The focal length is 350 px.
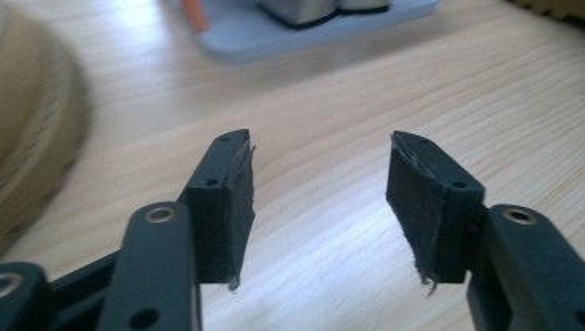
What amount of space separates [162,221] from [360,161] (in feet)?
0.492

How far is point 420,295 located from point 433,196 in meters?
0.096

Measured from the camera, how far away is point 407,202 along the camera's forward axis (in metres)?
0.098

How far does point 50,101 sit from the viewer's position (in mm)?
170

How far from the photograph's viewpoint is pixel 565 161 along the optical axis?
22.0 cm

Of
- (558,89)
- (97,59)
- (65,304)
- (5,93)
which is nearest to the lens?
(65,304)

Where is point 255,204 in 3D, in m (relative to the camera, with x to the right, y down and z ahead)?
(-0.019, 0.020, 0.182)

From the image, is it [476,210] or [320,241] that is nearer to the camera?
[476,210]

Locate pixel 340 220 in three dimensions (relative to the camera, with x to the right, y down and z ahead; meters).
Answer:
(0.025, 0.029, 0.180)

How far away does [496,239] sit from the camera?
0.068m

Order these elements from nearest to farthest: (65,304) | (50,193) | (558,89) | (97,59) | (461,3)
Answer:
(65,304)
(50,193)
(97,59)
(558,89)
(461,3)

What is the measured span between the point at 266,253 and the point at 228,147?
0.269 ft

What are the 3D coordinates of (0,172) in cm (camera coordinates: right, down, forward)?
(-12.1, 0.3, 14.4)

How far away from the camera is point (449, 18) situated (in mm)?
329

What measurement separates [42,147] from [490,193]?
0.235 m

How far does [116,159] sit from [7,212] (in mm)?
56

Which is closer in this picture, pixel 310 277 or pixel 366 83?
pixel 310 277

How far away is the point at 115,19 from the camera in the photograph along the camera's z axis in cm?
28.2

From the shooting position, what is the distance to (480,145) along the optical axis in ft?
0.731

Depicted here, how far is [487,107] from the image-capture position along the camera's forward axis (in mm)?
248

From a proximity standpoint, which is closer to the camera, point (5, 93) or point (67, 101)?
point (5, 93)

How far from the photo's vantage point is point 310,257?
16.6 cm
